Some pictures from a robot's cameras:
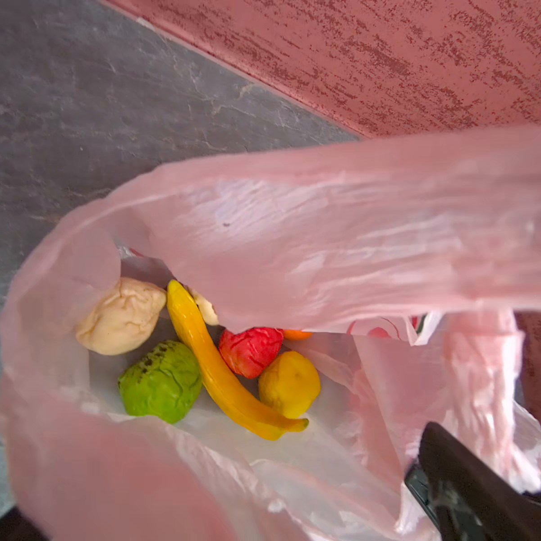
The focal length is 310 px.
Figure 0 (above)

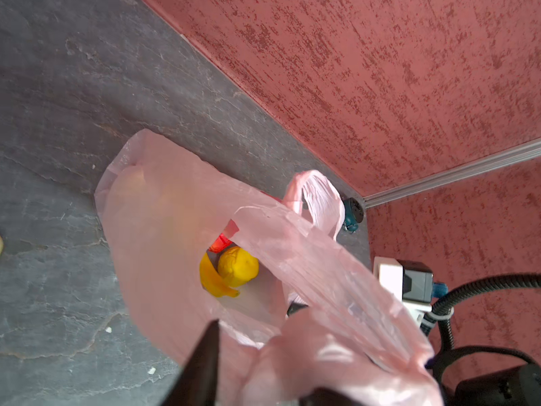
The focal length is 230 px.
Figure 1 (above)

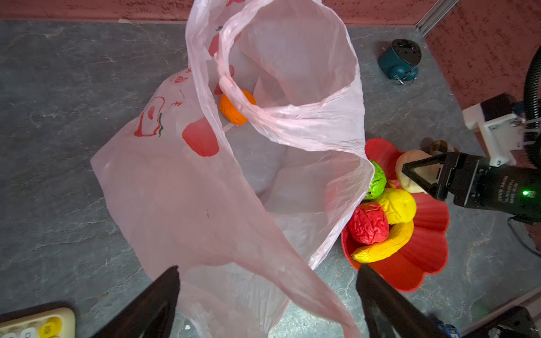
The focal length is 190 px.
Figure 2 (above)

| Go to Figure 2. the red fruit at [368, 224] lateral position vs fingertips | Right: 6.7 inches. |
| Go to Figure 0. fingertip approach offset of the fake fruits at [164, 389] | 5.6 inches. |
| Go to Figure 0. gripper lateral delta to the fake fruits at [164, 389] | Left: 3.7 inches. |
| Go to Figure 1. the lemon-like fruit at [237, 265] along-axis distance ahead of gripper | 9.2 inches. |
